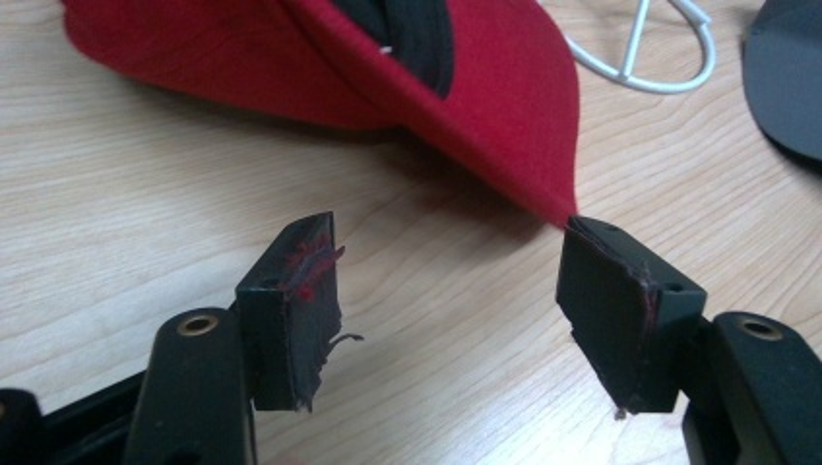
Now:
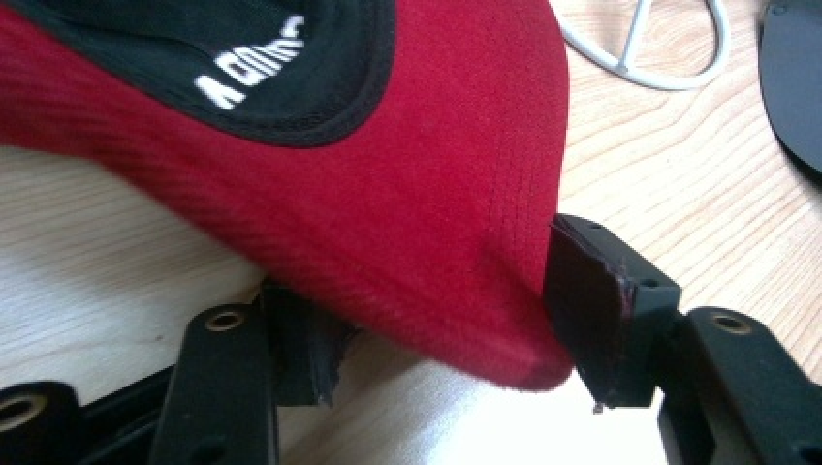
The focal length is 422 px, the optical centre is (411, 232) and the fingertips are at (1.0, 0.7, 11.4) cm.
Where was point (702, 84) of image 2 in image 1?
[692, 89]
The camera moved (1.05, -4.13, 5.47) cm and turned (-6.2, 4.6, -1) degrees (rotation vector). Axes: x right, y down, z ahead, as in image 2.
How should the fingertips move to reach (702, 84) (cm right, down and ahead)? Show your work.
In image 1: (692, 89)
Lens distortion: small
Without the rotation = (692, 89) rotated by (6.2, -4.6, 1) degrees = (659, 49)
Parallax in x = 659 − 702 = -43 px
Pixels from centre = 659 − 411 = 248 px
Depth = (focal length × move right − pixels from centre × move ahead) ÷ parallax = (422 × 1.05 − 248 × 5.47) ÷ (-43) = (443.1 − 1356.56) ÷ (-43) = -913.46 ÷ (-43) = 21.2 cm
Right of the camera ≈ 14.8 cm
Down from the camera ≈ -7.6 cm
Offset = (right, down, depth) − fingertips = (14.8, -7.6, 21.2) − (1.0, 0.7, 11.4) = (13.8, -8.3, 9.8) cm
Between the fingers? no
